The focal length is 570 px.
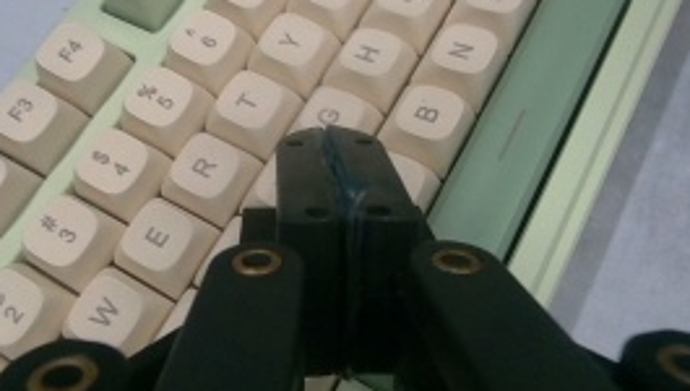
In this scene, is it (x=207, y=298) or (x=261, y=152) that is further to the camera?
(x=261, y=152)

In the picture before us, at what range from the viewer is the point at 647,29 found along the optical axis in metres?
0.143

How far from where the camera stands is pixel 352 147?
0.098 meters

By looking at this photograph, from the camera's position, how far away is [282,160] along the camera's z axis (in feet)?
0.313

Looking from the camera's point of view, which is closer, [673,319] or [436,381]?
[436,381]

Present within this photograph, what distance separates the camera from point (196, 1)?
0.147m

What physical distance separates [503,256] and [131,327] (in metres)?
0.078

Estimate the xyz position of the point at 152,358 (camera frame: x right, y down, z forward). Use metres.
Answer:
(-0.024, 0.020, 0.068)

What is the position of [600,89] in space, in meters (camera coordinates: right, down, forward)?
(0.058, -0.024, 0.135)

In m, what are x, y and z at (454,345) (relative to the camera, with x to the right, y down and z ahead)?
(0.012, 0.017, 0.064)

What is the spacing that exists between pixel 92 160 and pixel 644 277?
13.0 cm

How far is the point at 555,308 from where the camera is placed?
0.135 m

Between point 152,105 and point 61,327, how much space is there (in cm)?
5.3

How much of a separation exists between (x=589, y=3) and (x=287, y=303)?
0.110 meters

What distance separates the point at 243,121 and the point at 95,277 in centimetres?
4.8

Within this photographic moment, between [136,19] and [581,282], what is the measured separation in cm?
12.9

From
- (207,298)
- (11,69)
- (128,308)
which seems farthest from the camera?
(11,69)

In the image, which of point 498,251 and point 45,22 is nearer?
point 498,251

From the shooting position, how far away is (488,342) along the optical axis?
63mm

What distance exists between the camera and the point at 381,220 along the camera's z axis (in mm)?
81

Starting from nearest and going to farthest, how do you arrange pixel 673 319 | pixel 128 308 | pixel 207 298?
1. pixel 207 298
2. pixel 128 308
3. pixel 673 319

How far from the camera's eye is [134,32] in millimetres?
146

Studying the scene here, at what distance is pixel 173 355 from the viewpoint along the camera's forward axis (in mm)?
59
